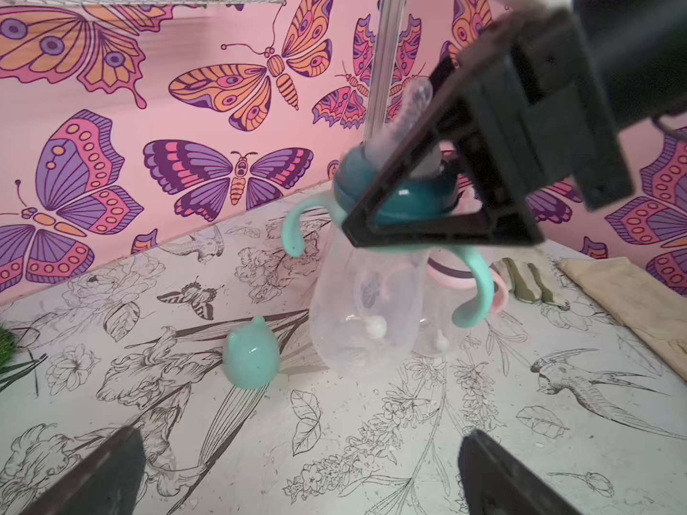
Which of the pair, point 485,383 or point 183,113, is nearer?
point 485,383

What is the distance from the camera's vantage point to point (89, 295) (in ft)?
1.404

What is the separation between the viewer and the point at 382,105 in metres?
0.841

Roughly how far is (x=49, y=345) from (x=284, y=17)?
0.615 meters

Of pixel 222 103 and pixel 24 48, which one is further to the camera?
pixel 222 103

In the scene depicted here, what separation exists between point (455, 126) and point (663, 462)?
429 millimetres

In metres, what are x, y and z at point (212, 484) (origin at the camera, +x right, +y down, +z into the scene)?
(-0.120, 0.194, 0.278)

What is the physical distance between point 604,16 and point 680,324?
21.69 inches

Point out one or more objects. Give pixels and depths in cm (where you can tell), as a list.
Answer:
- baby bottle [367, 310]
- teal cap [251, 353]: 33.9 cm

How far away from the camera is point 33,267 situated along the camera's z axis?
0.432 meters

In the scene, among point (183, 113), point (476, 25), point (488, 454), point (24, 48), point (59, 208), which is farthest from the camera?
point (476, 25)

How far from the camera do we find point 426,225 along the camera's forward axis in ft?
0.507

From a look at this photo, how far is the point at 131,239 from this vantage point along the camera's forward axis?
0.526 meters

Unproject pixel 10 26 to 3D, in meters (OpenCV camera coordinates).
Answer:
(-0.384, -0.251, 0.329)

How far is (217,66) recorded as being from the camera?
1.721 ft

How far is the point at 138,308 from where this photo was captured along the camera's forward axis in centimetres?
42.2

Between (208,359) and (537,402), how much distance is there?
1.252ft

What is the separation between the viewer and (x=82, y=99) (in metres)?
0.404
